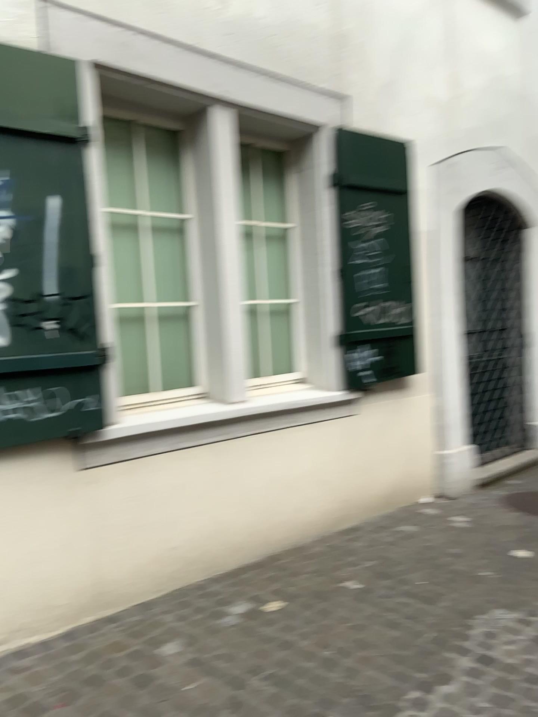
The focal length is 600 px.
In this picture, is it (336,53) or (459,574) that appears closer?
(459,574)

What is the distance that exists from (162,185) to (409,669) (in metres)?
2.69

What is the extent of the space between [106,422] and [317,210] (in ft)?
6.40

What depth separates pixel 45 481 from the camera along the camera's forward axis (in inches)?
103

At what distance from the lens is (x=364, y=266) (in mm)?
3939

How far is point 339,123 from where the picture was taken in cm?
385

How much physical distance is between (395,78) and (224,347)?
2.35 m

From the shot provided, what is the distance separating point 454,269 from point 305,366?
1622mm

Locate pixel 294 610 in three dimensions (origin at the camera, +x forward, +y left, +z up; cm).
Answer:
(281, -12, -122)

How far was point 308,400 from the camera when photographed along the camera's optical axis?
3.74 m

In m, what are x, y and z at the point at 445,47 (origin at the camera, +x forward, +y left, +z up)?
(4.52, -1.34, 2.29)

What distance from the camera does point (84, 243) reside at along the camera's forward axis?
266 cm

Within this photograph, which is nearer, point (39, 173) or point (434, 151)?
point (39, 173)

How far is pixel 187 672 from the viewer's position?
2322 millimetres

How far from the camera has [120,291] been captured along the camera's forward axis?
10.7ft

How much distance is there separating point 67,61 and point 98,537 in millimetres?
2160

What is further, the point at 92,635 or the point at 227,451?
the point at 227,451

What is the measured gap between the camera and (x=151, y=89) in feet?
10.0

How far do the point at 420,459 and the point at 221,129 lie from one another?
277 cm

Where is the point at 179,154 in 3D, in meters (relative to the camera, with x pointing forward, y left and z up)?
(3.45, 0.51, 1.13)

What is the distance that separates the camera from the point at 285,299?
404 cm

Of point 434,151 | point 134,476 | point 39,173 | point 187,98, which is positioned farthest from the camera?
point 434,151

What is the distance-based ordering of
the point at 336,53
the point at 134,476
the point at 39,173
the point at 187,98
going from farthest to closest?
1. the point at 336,53
2. the point at 187,98
3. the point at 134,476
4. the point at 39,173
